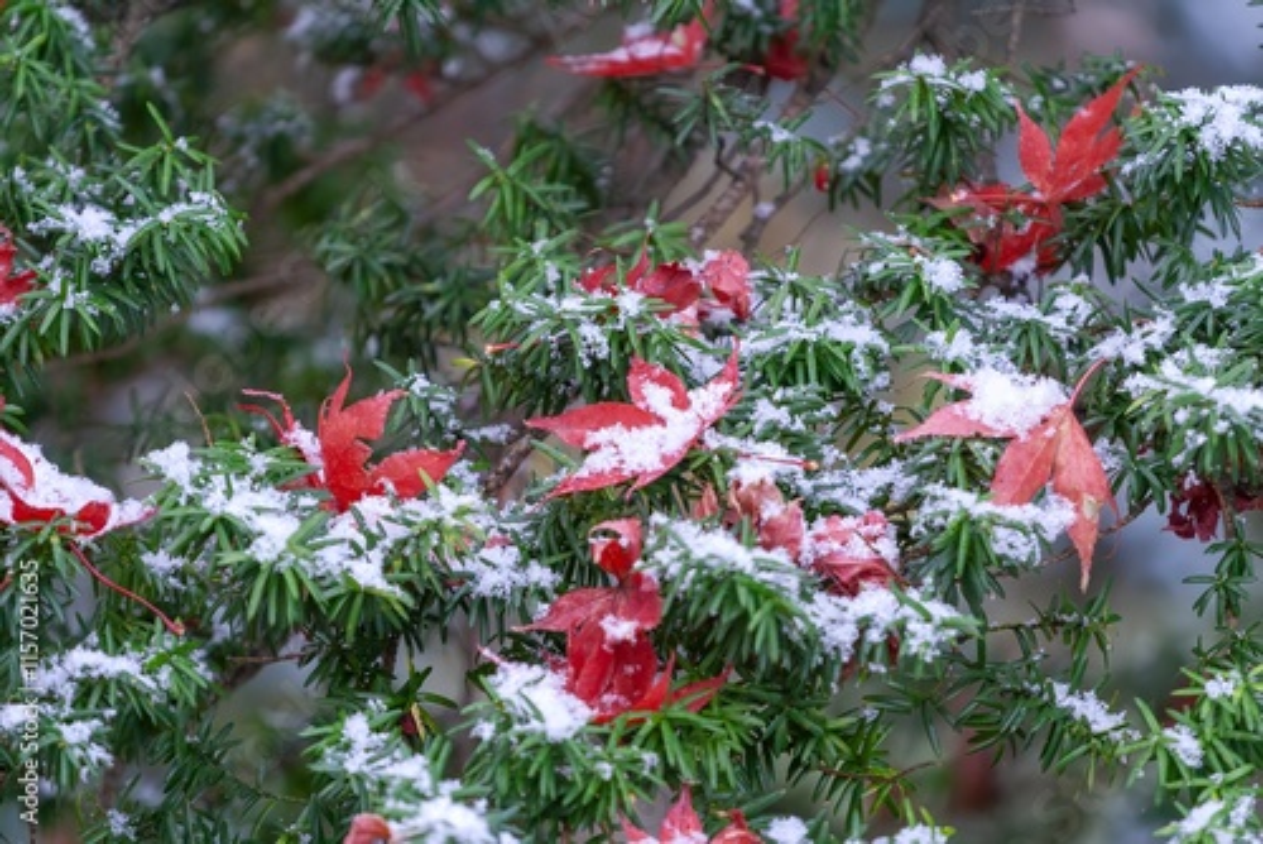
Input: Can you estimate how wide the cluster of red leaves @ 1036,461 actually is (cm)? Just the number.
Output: 5.7
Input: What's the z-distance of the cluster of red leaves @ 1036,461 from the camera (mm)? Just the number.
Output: 608
